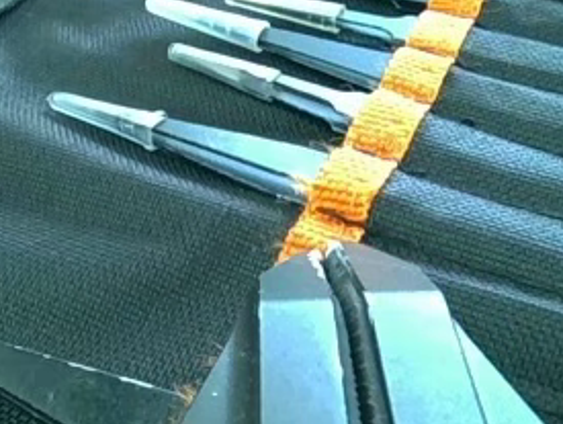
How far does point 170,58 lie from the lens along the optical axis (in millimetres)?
159

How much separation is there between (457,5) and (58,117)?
8.2cm

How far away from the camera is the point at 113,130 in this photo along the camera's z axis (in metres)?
0.144

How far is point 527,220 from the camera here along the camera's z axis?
12.9 cm

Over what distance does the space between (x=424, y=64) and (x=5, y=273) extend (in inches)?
3.27

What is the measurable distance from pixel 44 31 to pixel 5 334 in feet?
0.243

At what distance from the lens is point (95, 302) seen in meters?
0.123

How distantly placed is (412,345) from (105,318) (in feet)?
0.205

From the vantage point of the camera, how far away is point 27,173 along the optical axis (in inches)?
5.55

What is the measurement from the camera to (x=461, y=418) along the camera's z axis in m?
0.065

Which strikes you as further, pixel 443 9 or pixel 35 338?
pixel 443 9

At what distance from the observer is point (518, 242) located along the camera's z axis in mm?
125

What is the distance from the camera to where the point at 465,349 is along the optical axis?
7.5 cm

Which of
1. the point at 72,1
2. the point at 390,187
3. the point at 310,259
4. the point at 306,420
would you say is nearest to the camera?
the point at 306,420

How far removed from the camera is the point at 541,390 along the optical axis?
11.0cm

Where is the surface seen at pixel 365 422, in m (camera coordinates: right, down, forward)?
(0.007, 0.017, 0.064)

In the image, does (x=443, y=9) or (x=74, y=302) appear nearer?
(x=74, y=302)

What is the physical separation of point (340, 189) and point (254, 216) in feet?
0.048

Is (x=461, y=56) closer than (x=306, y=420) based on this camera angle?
No

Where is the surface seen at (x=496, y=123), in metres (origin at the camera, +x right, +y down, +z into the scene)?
(0.038, -0.015, 0.147)

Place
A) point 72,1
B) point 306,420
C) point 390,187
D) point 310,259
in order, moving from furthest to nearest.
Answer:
point 72,1 > point 390,187 > point 310,259 > point 306,420

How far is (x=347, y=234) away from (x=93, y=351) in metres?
0.043

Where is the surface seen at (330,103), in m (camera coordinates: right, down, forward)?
(0.009, -0.019, 0.144)
